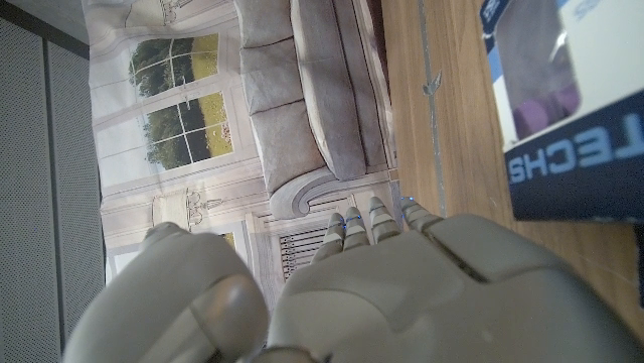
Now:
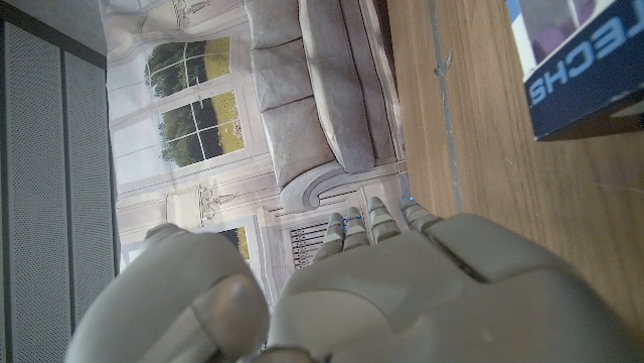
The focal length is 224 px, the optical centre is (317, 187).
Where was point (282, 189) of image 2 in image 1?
[271, 194]
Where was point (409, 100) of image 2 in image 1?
[400, 109]
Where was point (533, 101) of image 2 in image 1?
[512, 176]
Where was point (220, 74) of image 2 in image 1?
[208, 74]
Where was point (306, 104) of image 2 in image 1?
[296, 108]
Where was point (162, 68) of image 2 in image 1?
[147, 65]
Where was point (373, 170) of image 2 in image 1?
[364, 178]
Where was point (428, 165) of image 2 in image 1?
[417, 180]
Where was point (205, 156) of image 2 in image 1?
[193, 159]
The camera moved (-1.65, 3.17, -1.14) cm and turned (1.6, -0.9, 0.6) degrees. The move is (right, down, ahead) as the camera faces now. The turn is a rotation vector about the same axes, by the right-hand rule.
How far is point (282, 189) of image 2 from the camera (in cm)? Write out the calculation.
Match in image 1: (271, 194)
Lens distortion: small
Corrected for the turn = (271, 194) rotated by (-1.6, 0.9, -0.6) degrees = (275, 201)
Parallax in y = 201 - 189 = 12 px
Pixels from centre = 201 - 187 = 14 px
Depth = (focal length · move down - pixels from centre · move ahead) / parallax = (224 · 3.17 - 14 · (-1.14)) / 12 = (710.08 - (-15.96)) / 12 = 726.04 / 12 = 60.5 cm
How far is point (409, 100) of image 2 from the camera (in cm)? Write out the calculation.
Match in image 1: (400, 109)
Lens distortion: small, but non-square pixels can throw off triangulation
Estimated depth ≈ 45.5 cm
